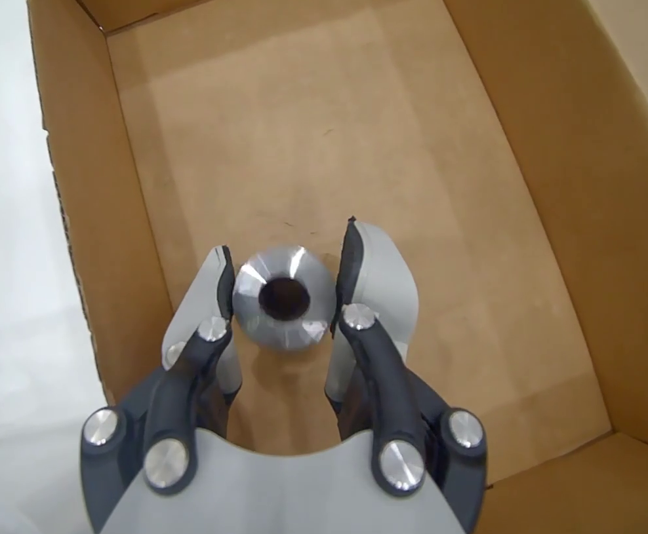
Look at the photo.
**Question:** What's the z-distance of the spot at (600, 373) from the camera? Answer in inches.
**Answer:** approx. 6.4 inches

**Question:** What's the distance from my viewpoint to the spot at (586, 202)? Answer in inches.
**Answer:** approx. 5.5 inches

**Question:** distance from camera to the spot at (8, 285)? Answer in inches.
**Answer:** approx. 6.2 inches

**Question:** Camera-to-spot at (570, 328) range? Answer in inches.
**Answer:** approx. 6.5 inches

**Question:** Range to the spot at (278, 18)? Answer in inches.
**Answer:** approx. 6.6 inches

